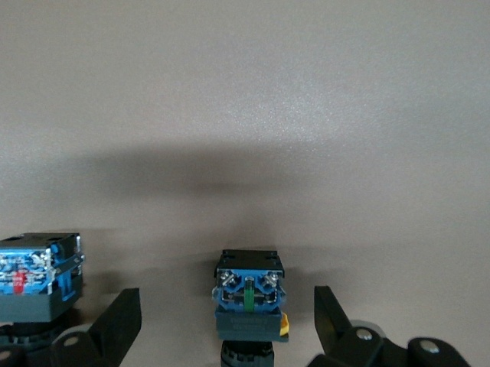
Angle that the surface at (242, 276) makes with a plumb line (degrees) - 84°
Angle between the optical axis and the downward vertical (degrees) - 7°
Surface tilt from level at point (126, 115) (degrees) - 0°
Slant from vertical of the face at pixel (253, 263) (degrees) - 5°
